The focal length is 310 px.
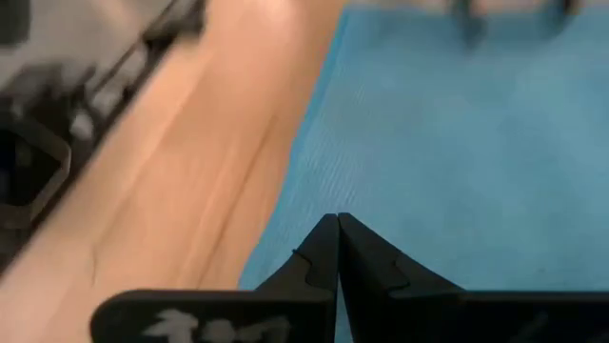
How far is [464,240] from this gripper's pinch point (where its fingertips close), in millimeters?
49

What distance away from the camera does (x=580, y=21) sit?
0.157 meters

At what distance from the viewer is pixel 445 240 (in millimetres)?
115

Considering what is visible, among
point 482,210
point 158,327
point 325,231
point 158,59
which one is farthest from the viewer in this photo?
point 158,59

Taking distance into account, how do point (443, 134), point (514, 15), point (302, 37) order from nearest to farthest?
1. point (443, 134)
2. point (514, 15)
3. point (302, 37)

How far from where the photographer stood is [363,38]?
0.191 metres

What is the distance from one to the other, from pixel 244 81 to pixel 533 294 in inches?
7.49

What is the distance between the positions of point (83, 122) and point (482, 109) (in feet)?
0.774

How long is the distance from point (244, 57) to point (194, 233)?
128 mm

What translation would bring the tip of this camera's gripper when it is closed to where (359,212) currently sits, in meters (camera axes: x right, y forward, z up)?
(0.012, 0.020, 0.002)

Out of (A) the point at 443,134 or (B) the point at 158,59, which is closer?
(A) the point at 443,134

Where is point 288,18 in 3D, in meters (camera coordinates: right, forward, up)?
(-0.012, 0.227, 0.114)

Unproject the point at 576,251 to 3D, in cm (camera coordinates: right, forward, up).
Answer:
(9.2, 10.3, -2.7)

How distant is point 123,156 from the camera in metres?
0.186

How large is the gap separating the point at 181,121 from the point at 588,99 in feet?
0.684

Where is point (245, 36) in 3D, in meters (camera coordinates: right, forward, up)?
(-0.044, 0.227, 0.100)

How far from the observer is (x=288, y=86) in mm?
185

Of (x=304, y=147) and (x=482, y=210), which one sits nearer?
(x=482, y=210)

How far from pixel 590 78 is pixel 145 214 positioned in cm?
22.2

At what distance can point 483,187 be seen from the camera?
123 mm

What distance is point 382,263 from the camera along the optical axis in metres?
0.068

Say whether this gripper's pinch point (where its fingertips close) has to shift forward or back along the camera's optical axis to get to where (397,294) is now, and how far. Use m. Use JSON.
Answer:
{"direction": "back", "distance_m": 0.054}

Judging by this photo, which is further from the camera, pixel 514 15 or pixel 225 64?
pixel 225 64

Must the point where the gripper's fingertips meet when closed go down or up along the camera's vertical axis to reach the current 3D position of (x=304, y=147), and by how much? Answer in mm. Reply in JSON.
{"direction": "up", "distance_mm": 31}

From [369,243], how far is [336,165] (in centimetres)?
7.0

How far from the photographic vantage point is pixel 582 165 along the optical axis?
0.118 meters

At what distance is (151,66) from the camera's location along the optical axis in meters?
0.236
